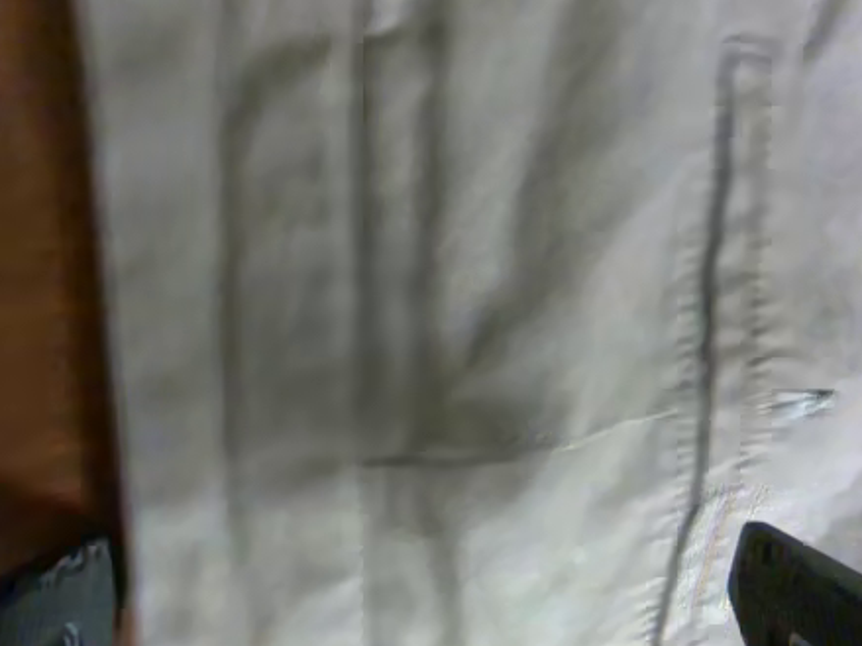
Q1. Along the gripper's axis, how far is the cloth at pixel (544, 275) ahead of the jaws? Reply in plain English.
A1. 4.9 cm ahead.

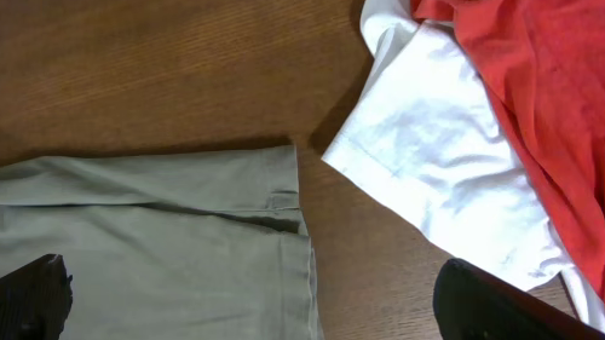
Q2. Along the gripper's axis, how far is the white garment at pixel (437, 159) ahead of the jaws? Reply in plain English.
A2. 13.5 cm ahead.

